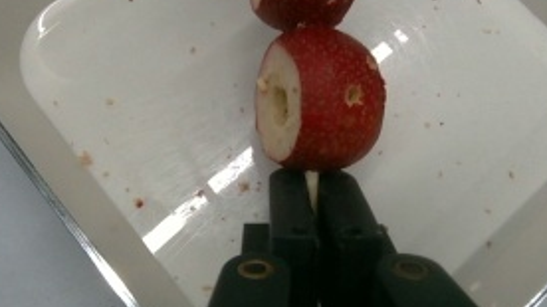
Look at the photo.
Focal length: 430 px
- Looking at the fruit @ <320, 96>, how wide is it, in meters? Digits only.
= 0.028
